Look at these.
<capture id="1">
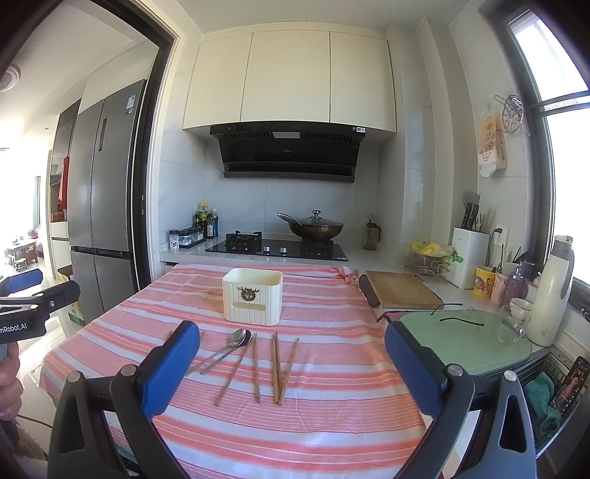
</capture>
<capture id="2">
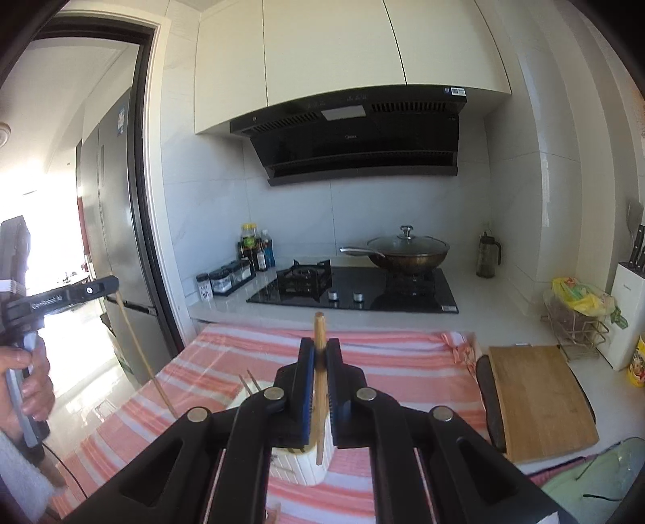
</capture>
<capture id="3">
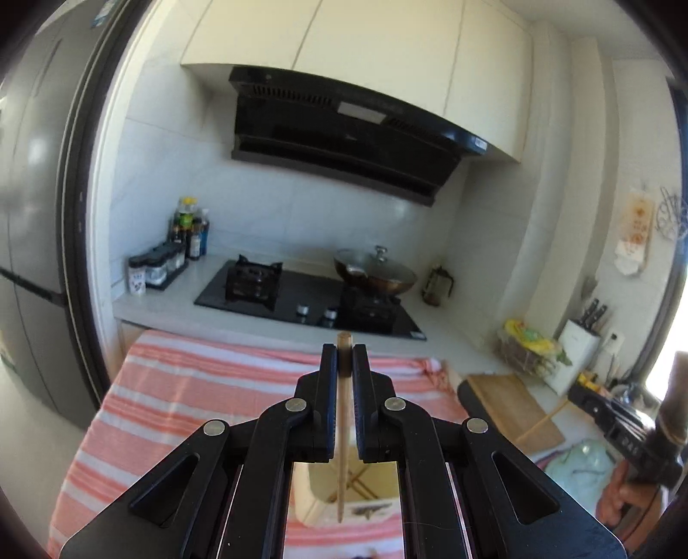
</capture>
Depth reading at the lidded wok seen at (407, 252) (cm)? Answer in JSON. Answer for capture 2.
{"result_cm": 77.0}
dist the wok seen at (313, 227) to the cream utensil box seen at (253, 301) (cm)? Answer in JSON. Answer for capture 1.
{"result_cm": 67.1}
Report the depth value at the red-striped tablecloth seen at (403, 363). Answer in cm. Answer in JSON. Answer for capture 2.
{"result_cm": 58.5}
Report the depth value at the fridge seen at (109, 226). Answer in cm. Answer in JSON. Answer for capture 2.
{"result_cm": 90.9}
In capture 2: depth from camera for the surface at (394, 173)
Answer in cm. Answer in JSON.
{"result_cm": 97.2}
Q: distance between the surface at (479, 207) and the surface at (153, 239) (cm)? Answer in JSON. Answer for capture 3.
{"result_cm": 133.2}
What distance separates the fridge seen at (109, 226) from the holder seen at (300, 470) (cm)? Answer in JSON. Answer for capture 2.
{"result_cm": 133.2}
